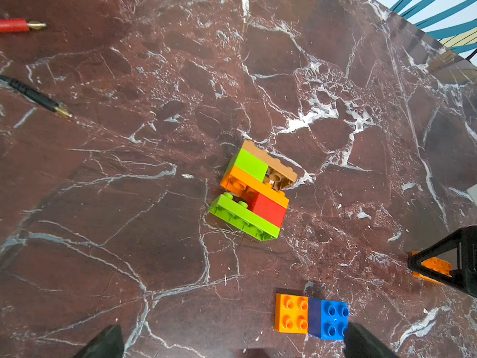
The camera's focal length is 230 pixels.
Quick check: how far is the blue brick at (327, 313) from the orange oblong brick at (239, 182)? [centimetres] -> 14.0
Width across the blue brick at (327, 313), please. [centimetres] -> 3.8
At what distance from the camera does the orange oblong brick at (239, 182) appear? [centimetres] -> 21.9
